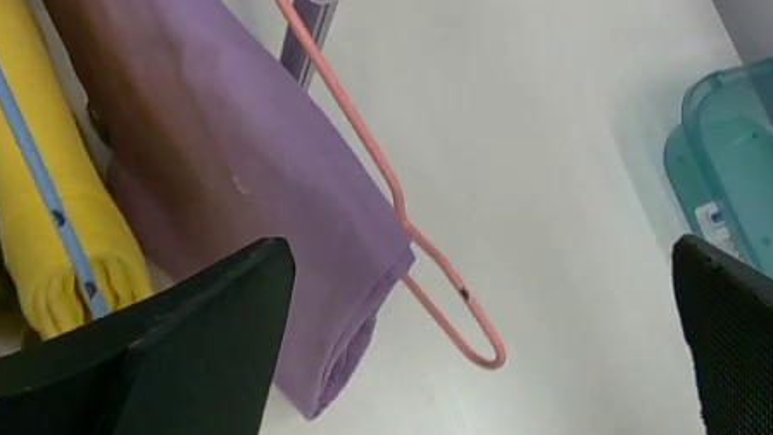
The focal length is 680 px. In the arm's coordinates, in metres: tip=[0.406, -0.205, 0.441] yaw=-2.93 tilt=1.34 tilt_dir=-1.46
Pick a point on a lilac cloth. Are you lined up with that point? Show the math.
Lilac cloth: at (230, 161)
Spot straight below the gripper: (264, 420)
Error right in the picture ~ -0.055 m
Error up in the picture ~ 0.093 m
Picture right, in the arm's axes = (cos(yaw), sin(yaw)) = (cos(-2.93), sin(-2.93)) = (-0.978, -0.210)
Picture up, in the arm's axes = (-sin(yaw), cos(yaw)) = (0.210, -0.978)
Move = error right * picture right + error up * picture up = -0.055 * (-0.978, -0.210) + 0.093 * (0.210, -0.978) = (0.073, -0.079) m
Target = tip + move = (0.406, -0.205) + (0.073, -0.079) = (0.479, -0.284) m
Length of the move = sqrt(0.073**2 + (-0.079)**2) = 0.108 m
Lined up (within 0.02 m)? 0.108 >= 0.02, so no
